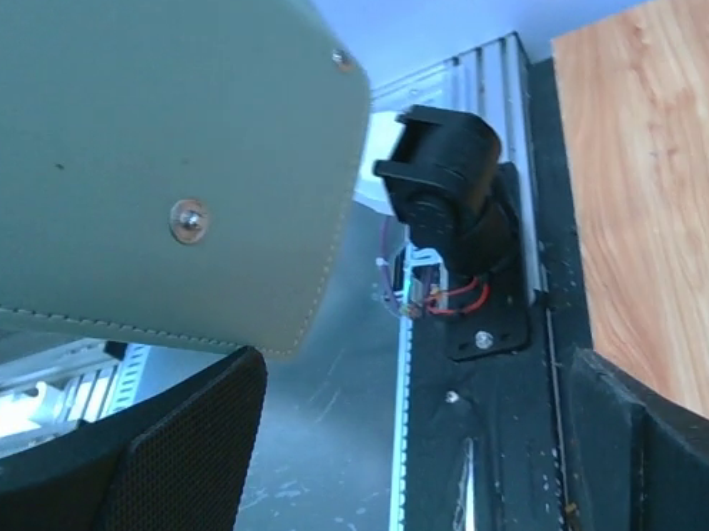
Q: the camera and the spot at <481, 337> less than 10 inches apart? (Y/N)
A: N
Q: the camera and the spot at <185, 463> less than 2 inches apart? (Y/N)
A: N
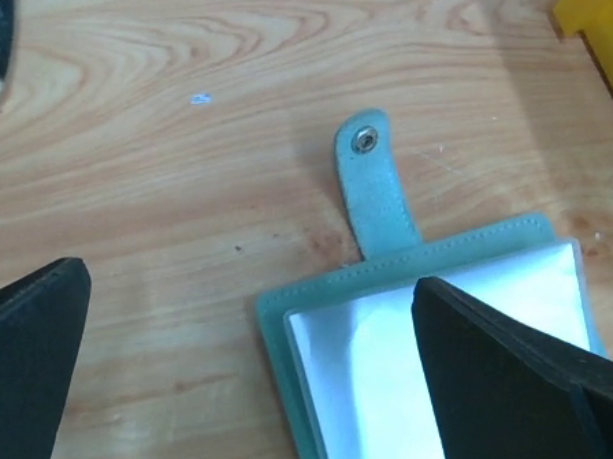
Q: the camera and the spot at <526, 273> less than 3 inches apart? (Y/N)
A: N
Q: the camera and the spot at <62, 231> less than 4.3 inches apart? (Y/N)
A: N
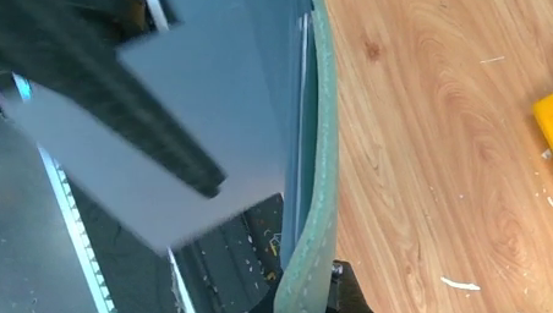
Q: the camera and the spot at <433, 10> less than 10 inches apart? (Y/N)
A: N
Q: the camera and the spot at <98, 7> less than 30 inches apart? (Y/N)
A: Y
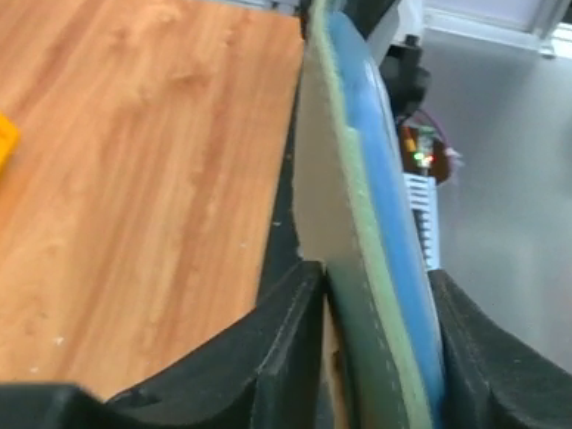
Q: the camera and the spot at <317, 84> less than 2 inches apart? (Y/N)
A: N
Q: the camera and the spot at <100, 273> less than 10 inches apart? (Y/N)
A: N
